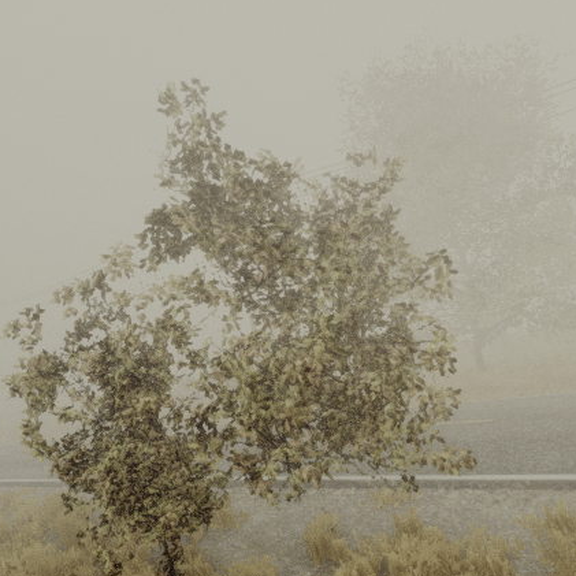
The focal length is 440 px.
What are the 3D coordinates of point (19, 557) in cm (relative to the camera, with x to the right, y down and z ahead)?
(-442, 443, 663)

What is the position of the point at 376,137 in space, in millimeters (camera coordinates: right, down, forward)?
(3839, -6548, 20123)

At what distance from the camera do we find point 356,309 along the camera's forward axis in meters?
5.94

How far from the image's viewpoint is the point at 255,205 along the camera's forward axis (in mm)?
5098

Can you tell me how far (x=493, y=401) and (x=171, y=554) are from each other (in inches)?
439

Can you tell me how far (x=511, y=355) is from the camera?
2529 centimetres

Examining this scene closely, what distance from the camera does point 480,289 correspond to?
24.3 meters

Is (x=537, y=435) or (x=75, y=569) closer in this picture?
(x=75, y=569)

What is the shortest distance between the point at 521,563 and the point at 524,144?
16050 mm

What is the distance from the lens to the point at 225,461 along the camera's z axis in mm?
10771

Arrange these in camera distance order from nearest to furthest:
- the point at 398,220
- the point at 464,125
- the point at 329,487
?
the point at 329,487 → the point at 464,125 → the point at 398,220

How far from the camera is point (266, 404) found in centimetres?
460

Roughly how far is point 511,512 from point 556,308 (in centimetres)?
1485

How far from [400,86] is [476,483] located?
16533 millimetres

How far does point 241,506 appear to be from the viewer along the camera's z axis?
25.8ft

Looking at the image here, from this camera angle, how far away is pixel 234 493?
342 inches

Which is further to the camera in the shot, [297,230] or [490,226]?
[490,226]

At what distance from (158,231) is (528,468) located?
675 cm

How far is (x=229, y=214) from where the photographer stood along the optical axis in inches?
216

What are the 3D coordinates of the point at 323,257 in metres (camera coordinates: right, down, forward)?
(0.35, -0.30, 4.61)

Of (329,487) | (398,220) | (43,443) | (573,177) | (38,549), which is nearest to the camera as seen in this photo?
(43,443)

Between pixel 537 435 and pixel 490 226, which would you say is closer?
pixel 537 435

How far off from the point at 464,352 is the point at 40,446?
26708mm
